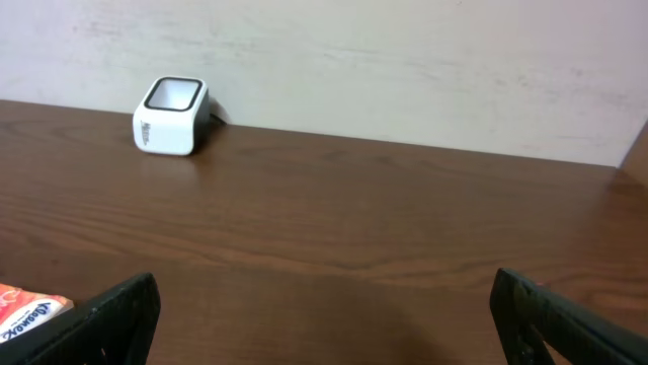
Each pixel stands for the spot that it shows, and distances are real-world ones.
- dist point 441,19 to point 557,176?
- 31.3 centimeters
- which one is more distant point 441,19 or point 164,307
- point 441,19
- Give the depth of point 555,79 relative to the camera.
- 52.7 centimeters
